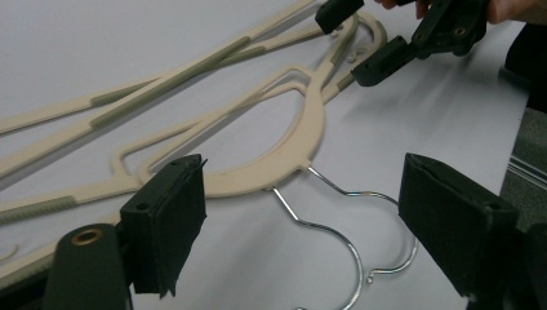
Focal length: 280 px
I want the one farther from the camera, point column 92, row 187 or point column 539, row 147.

point column 539, row 147

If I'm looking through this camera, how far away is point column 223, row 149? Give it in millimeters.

189

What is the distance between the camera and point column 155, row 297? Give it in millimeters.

132

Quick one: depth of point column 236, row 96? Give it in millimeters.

220

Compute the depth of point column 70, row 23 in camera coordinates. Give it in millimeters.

256

